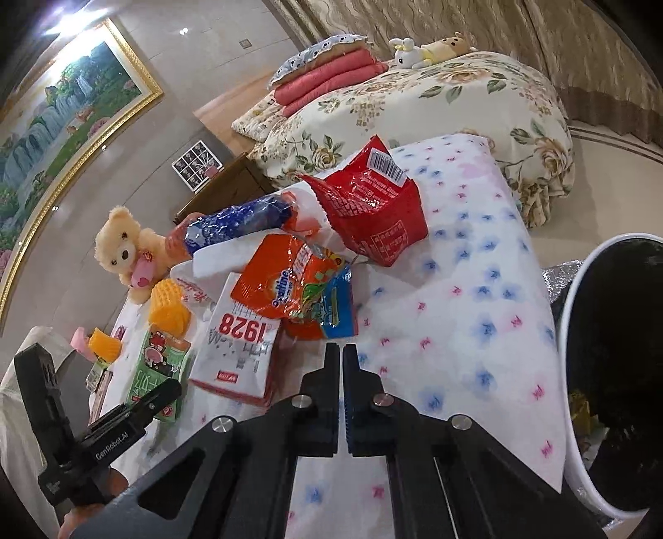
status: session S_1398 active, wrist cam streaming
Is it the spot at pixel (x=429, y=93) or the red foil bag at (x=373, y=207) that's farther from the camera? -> The spot at pixel (x=429, y=93).
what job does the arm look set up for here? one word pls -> Cleanup
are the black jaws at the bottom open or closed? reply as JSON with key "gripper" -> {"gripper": "closed"}
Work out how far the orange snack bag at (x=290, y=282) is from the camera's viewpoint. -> About 6.1 in.
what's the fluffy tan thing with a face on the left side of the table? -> It's a teddy bear.
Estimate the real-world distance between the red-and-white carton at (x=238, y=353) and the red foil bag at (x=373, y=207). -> About 4.7 in.
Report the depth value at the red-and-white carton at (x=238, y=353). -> About 5.6 in.
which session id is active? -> Session S_1398
